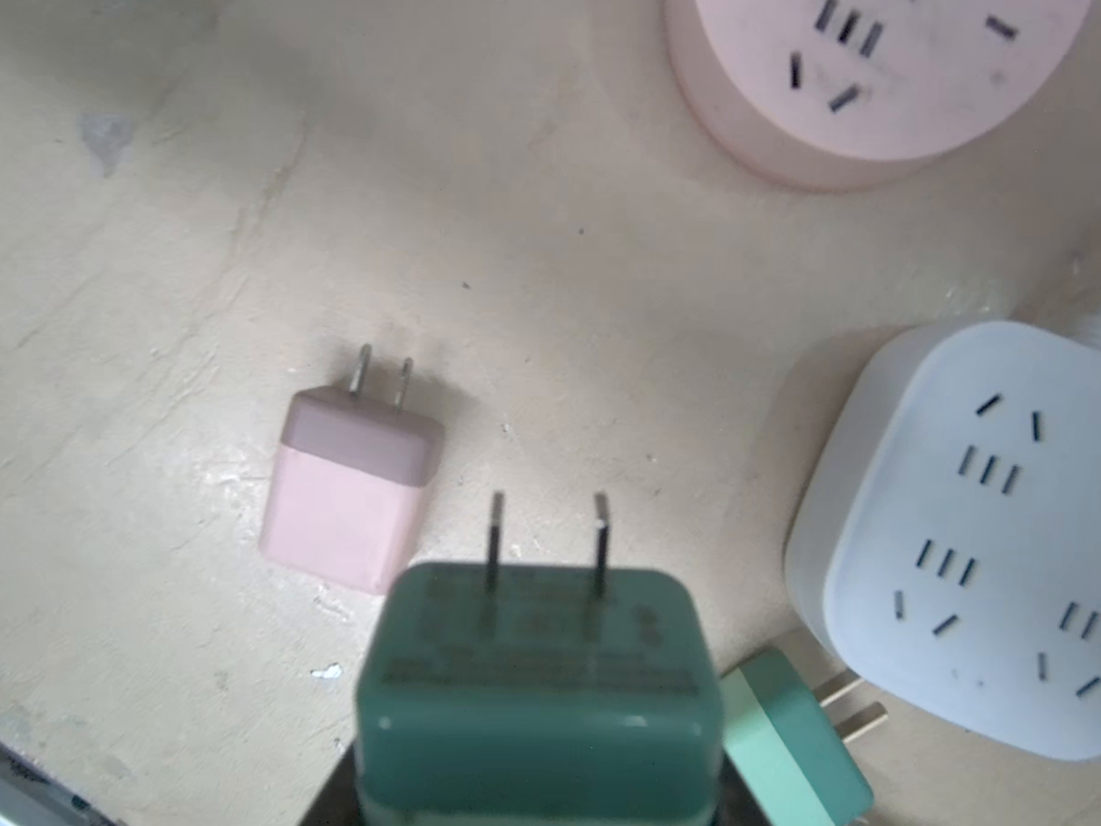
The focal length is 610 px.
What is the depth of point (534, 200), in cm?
18.4
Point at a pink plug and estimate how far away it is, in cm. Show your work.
Pixel: (346, 496)
Edges: (278, 445), (429, 486)
Apparent span = √((429 - 278)² + (486 - 445)²) = 156 px
Physical span ≈ 4.1 cm
Distance = focal length × physical span / apparent span = 610 × 4.1 / 156 = 16.0 cm
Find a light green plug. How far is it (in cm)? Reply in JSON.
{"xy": [789, 750], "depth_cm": 16.8}
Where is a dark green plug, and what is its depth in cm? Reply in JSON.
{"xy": [536, 702], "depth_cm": 6.4}
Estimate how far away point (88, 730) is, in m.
0.201
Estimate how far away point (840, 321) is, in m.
0.184
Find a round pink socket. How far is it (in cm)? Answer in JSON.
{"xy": [886, 34], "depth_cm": 14.9}
